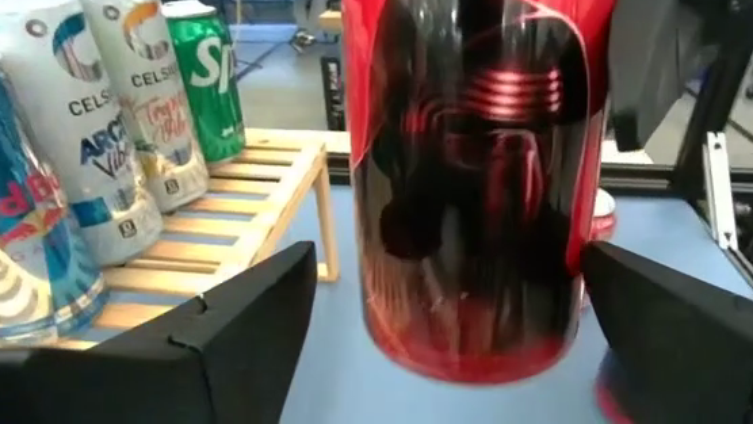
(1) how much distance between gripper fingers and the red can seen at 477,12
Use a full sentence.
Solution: The Euclidean distance from the gripper fingertips to the red can seen at 477,12 is 0.058 m.
